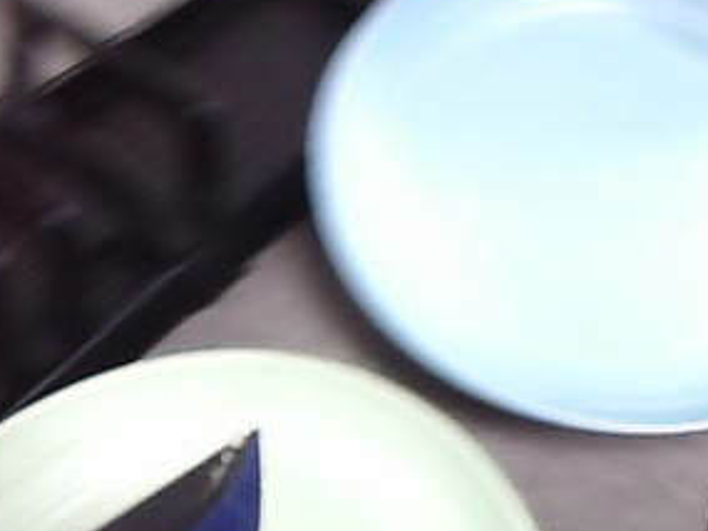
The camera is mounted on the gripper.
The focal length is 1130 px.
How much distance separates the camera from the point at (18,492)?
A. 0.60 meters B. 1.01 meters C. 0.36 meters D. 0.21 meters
C
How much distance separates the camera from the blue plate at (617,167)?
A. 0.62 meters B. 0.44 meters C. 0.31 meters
B
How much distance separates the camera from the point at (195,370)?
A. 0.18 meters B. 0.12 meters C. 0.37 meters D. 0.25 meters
C
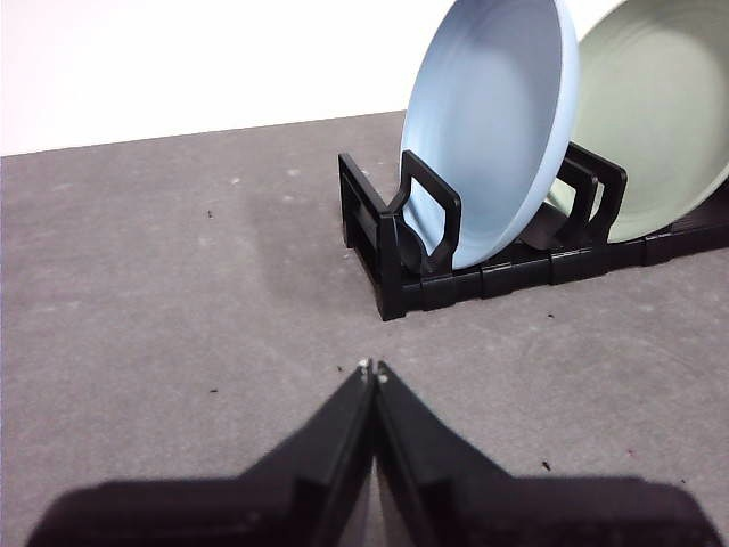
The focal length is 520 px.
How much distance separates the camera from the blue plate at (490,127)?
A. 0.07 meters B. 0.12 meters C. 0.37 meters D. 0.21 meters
C
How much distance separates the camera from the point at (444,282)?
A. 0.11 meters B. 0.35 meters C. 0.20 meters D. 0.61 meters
B
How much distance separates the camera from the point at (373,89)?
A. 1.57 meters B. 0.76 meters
B
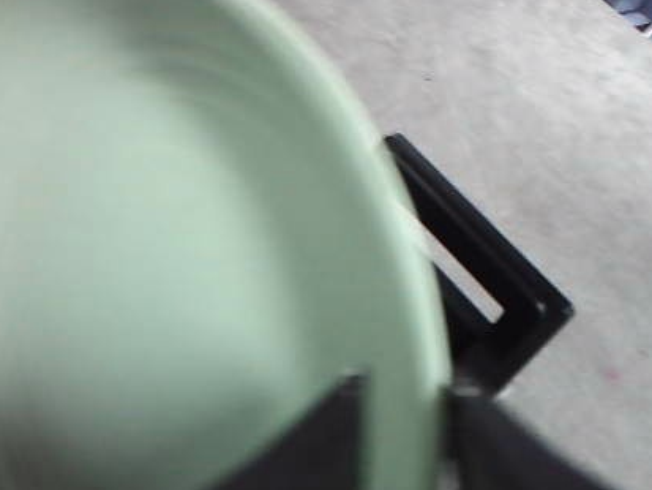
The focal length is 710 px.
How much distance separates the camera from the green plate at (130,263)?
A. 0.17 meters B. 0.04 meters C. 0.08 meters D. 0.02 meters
A
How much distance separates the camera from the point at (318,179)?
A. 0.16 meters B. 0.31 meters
A
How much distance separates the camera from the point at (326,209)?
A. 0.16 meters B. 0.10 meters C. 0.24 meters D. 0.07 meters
A
